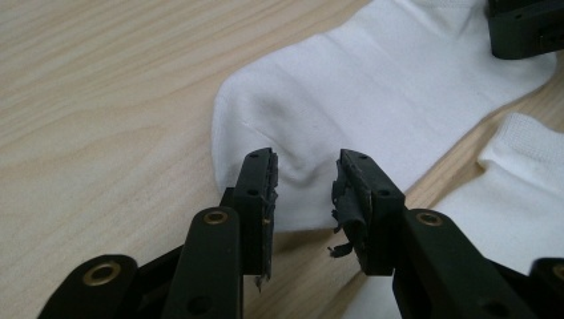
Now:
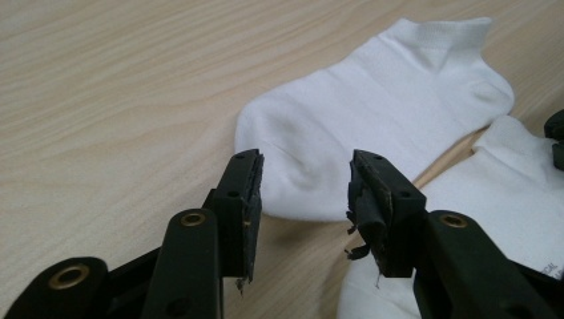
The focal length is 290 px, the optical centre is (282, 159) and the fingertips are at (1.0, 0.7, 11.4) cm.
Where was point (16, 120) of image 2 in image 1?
out of view
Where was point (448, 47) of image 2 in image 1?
[471, 5]
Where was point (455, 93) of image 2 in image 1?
[479, 61]
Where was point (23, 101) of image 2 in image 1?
out of view
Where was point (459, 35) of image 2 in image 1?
out of view
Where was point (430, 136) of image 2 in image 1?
[449, 114]
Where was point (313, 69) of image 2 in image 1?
[309, 34]
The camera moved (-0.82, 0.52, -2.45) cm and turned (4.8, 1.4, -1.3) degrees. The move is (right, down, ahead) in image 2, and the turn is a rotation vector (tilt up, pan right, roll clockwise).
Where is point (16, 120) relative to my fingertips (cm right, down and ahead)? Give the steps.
Same point in image 1: out of view, so can't triangulate
Depth by eye ≈ 13.4 cm
Right of the camera = (x - centre x) * depth / focal length = (16 - 282) * 13.4 / 290 = -12.3 cm
Down from the camera = (y - centre y) * depth / focal length = (120 - 159) * 13.4 / 290 = -1.8 cm
Offset = (right, down, depth) - fingertips = (-12.3, -1.8, 13.4) - (1.0, 0.7, 11.4) = (-13.3, -2.5, 2.0) cm
Would the fingertips close on that exact spot? no
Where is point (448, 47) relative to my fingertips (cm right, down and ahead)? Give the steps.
Same point in image 1: (471, 5)
Lens distortion: small, but there's too little parallax to triangulate reliably
Depth by eye ≈ 18.5 cm
Right of the camera ≈ 10.8 cm
Down from the camera ≈ -7.3 cm
Offset = (right, down, depth) - fingertips = (10.8, -7.3, 18.5) - (1.0, 0.7, 11.4) = (9.8, -8.0, 7.1) cm
Would the fingertips close on that exact spot? no
